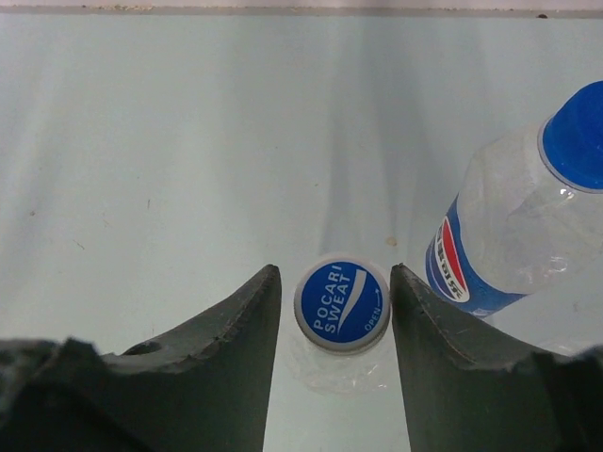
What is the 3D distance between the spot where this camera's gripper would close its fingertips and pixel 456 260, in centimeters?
9.2

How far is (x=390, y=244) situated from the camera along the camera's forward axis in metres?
0.345

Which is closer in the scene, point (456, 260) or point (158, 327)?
point (456, 260)

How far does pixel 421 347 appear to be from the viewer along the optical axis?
9.0cm

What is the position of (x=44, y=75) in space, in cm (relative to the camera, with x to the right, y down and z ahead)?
(-27.2, -16.0, 45.2)

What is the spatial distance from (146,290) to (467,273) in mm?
260

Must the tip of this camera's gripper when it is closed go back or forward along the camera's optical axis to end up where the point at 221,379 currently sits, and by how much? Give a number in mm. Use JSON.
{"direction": "back", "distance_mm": 68}

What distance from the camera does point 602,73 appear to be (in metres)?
0.400

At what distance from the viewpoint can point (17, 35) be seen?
1.574 feet

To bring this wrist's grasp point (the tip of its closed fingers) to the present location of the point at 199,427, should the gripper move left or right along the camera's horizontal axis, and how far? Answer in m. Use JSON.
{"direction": "left", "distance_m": 0.029}

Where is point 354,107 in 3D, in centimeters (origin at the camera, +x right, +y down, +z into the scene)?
(5.4, -11.9, 40.4)

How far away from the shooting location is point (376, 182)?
1.212 feet

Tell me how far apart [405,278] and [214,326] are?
60mm

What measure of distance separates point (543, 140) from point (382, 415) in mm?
236

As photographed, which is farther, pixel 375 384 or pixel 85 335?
pixel 85 335

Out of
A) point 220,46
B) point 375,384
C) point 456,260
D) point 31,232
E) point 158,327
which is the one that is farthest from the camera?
point 220,46

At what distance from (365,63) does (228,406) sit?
1.346 feet

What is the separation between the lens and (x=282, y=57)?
0.438 meters

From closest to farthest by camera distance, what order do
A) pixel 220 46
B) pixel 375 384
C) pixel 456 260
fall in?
pixel 456 260 < pixel 375 384 < pixel 220 46

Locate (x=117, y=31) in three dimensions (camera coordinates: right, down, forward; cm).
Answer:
(-20.6, -21.9, 47.2)

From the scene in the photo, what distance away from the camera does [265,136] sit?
15.72 inches

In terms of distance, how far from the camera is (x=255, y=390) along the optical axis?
0.356ft

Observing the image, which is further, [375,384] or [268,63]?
[268,63]

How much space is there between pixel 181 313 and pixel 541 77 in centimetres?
42.1

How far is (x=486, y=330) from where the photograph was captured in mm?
84

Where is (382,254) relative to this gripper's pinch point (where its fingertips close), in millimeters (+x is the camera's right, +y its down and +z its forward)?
(58, 6, 193)

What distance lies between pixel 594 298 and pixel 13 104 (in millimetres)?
580
